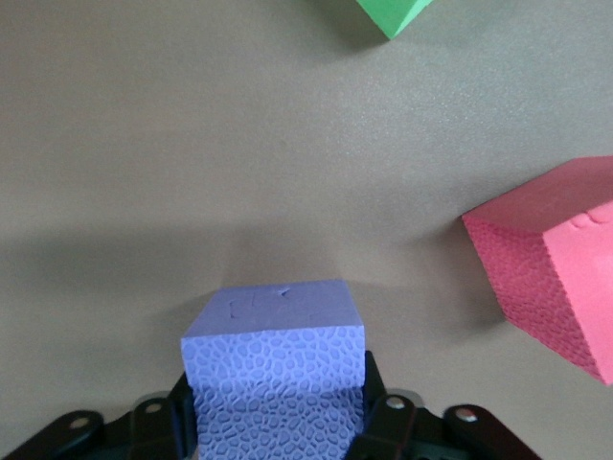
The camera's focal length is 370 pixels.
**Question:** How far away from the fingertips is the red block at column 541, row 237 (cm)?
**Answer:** 11.3 centimetres.

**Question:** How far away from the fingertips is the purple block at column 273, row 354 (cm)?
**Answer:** 4.9 centimetres.

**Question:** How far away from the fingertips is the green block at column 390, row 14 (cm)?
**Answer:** 15.4 centimetres.

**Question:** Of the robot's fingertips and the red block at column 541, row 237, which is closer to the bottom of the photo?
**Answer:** The robot's fingertips.

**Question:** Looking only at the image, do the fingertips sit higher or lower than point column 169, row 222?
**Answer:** Lower.

